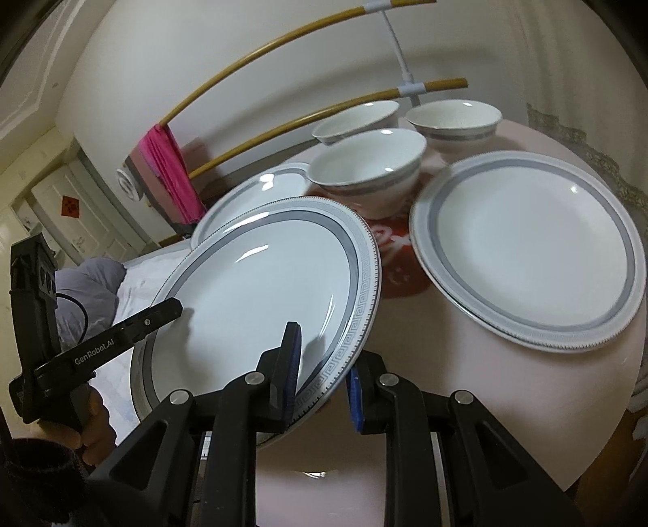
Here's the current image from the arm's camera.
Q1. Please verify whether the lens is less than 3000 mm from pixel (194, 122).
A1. yes

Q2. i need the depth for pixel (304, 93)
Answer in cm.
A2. The depth is 123.7 cm.

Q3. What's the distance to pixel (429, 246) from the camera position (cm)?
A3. Close to 15.2 cm.

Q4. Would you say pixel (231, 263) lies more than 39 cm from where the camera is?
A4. no

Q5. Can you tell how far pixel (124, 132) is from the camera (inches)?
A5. Roughly 60.7 in from the viewpoint.

